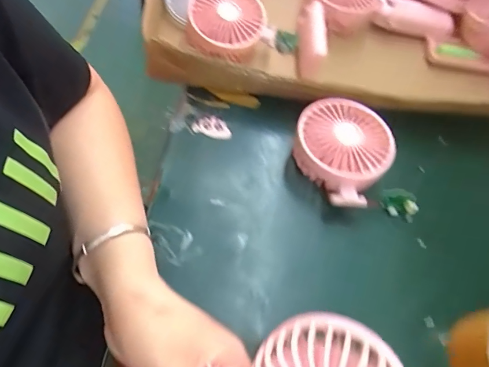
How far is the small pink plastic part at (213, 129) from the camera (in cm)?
40.7
